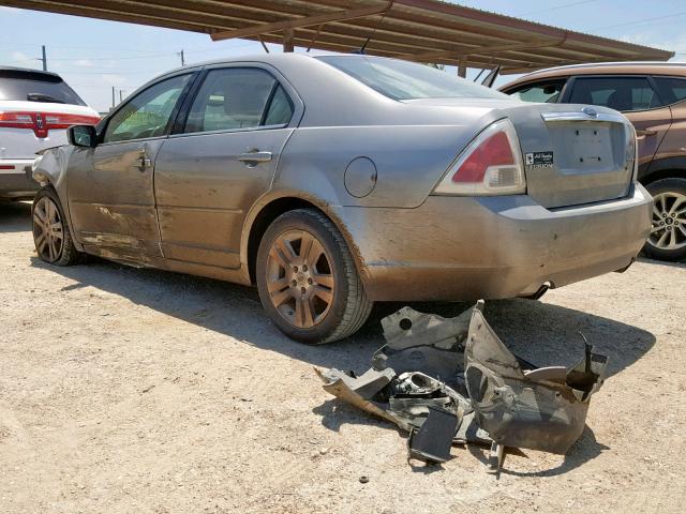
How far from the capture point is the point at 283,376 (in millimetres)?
3252

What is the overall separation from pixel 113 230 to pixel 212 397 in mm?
2299

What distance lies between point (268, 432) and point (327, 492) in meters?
0.49

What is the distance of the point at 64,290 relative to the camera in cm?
487

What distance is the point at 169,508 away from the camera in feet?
7.15

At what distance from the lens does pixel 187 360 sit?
11.4ft

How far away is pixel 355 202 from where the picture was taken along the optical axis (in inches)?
129

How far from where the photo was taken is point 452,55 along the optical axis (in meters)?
16.3

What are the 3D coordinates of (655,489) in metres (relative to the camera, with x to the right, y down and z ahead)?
(1.06, 0.79, 2.29)

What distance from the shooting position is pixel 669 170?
6.09 meters

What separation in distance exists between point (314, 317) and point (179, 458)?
127cm

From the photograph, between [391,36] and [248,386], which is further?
[391,36]

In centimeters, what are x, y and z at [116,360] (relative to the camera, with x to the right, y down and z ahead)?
(-117, 53, 349)

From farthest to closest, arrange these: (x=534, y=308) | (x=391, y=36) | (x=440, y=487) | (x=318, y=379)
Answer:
(x=391, y=36) → (x=534, y=308) → (x=318, y=379) → (x=440, y=487)

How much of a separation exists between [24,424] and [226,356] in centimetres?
105

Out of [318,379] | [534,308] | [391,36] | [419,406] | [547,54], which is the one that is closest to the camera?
[419,406]

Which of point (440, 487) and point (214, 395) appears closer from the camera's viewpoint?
point (440, 487)

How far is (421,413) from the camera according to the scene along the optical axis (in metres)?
2.69

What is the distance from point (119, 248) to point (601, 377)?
3532mm

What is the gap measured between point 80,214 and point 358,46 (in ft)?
36.7

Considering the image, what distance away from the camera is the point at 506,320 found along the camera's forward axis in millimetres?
4094

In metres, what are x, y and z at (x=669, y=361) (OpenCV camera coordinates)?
(1.69, 0.54, 3.51)
